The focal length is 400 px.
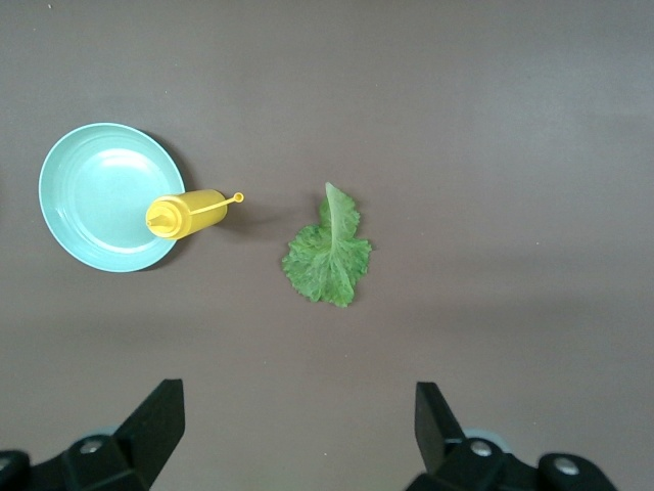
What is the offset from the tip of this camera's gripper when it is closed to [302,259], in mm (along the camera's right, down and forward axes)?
(-26, -43, 392)

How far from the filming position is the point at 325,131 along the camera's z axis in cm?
52.7

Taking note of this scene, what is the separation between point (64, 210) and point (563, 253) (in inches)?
27.41

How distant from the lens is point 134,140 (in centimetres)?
51.7

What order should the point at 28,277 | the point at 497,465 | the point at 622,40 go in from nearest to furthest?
the point at 497,465 → the point at 622,40 → the point at 28,277

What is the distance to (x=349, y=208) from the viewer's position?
1.748ft

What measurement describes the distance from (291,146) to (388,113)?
0.447 feet

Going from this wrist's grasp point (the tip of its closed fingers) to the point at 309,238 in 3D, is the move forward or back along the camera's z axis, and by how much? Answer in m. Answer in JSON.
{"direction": "forward", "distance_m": 0.388}

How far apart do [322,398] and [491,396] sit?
0.843ft

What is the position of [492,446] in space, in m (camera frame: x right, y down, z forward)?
(0.043, 0.053, 0.104)

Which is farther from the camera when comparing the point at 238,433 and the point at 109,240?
the point at 238,433

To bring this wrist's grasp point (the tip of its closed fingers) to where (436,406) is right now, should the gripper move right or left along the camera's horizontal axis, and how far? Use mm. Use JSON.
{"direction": "right", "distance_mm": 45}

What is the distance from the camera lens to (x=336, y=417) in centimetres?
61.1

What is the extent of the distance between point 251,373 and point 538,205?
0.479m

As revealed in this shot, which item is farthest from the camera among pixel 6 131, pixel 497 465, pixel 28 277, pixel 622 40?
pixel 28 277

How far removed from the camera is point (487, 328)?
1.893ft

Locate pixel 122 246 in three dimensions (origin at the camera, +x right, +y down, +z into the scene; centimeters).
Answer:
(-29.2, -0.2, 55.3)

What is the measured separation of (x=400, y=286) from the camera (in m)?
0.568

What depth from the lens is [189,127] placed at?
529mm

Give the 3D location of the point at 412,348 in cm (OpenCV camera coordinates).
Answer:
(12.3, 15.0, 58.6)

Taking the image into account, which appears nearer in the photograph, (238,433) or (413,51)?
(413,51)

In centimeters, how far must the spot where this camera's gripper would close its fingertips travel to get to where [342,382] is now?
45.9

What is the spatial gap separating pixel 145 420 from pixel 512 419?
0.629m

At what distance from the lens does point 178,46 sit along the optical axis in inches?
20.06

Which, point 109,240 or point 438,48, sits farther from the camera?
point 109,240

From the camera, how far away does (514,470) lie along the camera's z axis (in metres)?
0.101

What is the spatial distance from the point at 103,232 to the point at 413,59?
0.481 meters
